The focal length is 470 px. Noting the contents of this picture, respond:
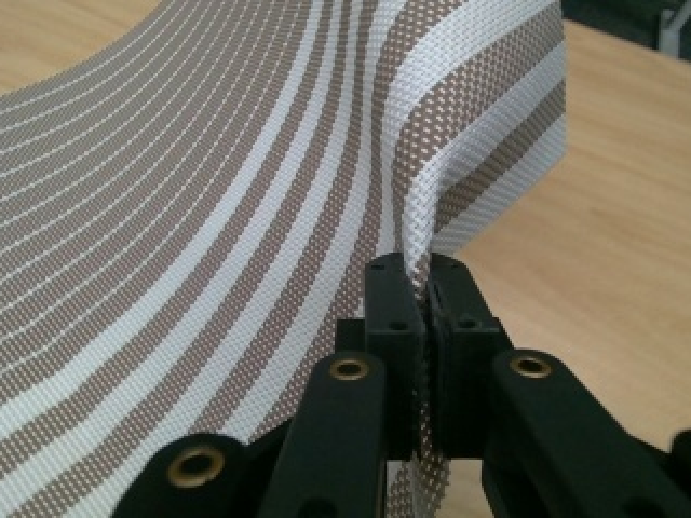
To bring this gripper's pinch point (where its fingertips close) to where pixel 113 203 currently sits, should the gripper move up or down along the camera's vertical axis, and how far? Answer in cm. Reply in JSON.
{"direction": "up", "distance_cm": 3.1}

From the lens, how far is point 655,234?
9.59 inches

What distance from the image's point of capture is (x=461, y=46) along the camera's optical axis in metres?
0.11

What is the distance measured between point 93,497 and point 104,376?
46 millimetres

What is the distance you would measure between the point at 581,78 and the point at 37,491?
360 mm

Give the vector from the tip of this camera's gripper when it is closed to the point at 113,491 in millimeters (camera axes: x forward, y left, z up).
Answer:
(29, 83, -62)

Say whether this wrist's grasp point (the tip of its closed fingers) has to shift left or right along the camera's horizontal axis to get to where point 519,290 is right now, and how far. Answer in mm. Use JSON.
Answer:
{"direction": "right", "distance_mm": 66}

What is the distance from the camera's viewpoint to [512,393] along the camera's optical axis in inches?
2.46

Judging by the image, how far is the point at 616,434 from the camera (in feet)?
0.18

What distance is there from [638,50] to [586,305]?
244mm

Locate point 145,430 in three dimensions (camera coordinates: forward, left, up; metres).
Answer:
(0.159, 0.066, -0.057)

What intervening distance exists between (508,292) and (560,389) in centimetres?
16.0

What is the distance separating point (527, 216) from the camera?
241 mm

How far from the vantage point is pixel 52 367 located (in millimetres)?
175

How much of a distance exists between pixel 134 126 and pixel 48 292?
0.10 meters

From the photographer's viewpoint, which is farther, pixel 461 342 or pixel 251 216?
pixel 251 216

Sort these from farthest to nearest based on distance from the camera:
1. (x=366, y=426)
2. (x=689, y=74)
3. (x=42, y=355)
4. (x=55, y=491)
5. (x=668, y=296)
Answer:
1. (x=689, y=74)
2. (x=668, y=296)
3. (x=42, y=355)
4. (x=55, y=491)
5. (x=366, y=426)

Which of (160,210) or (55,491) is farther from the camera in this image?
(160,210)

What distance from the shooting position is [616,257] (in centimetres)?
23.2

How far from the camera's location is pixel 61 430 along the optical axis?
0.519 ft

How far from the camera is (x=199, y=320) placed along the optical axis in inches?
7.30

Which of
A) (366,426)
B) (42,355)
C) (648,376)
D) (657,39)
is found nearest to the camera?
(366,426)

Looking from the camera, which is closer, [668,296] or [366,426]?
[366,426]

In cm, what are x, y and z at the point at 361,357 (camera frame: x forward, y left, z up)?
(7.2, -0.3, -1.5)

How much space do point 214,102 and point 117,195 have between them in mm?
73

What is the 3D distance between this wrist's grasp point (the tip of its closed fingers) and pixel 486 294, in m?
0.11

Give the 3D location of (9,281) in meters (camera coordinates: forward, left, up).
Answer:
(0.195, 0.134, -0.009)
